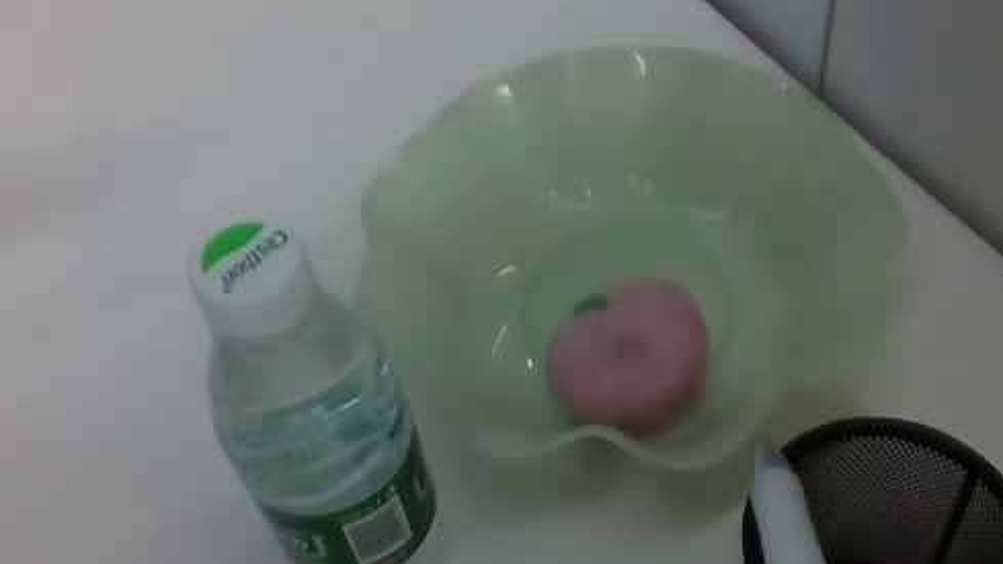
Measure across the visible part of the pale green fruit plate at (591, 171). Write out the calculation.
Actual size ≈ 21.3 cm
Opposite edges: (367, 237), (891, 274)
Apparent size = √((891 − 367)² + (274 − 237)²) = 525 px
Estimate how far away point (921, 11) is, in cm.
52.4
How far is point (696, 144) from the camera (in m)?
0.562
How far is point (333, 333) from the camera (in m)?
0.367
